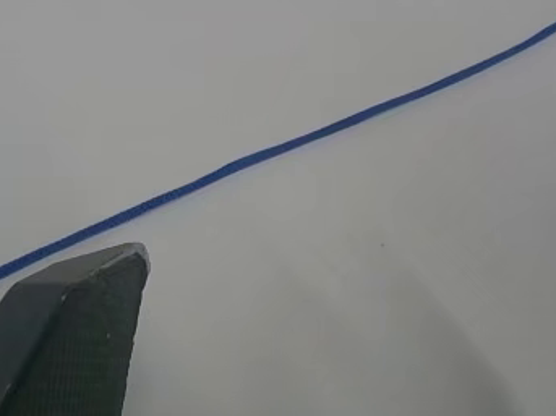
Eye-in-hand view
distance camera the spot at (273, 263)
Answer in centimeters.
16.1 centimeters
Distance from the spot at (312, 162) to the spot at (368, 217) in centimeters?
2.5 centimeters
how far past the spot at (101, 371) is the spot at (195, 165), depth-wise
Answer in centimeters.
10.0 centimeters
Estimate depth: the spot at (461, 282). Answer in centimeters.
15.5 centimeters
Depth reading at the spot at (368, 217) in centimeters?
16.8 centimeters
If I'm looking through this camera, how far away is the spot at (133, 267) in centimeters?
9.7 centimeters
